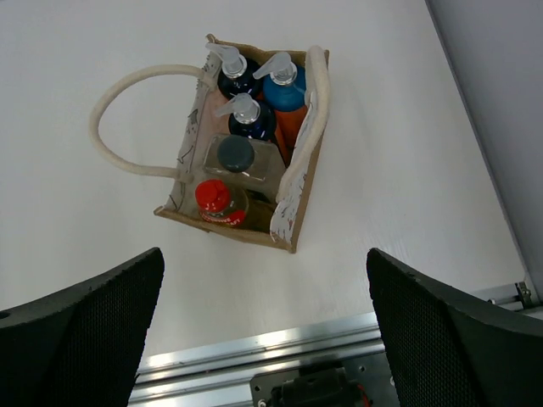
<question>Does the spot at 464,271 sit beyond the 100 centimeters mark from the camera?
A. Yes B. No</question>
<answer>B</answer>
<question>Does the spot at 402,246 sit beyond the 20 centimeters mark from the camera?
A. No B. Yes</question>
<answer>B</answer>
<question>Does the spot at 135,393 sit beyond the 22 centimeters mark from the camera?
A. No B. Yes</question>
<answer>B</answer>
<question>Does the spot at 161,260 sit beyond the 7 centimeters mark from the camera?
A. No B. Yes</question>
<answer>B</answer>
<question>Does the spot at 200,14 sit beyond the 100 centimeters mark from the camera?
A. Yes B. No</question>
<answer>B</answer>
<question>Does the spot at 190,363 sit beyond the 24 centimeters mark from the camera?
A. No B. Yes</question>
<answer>B</answer>
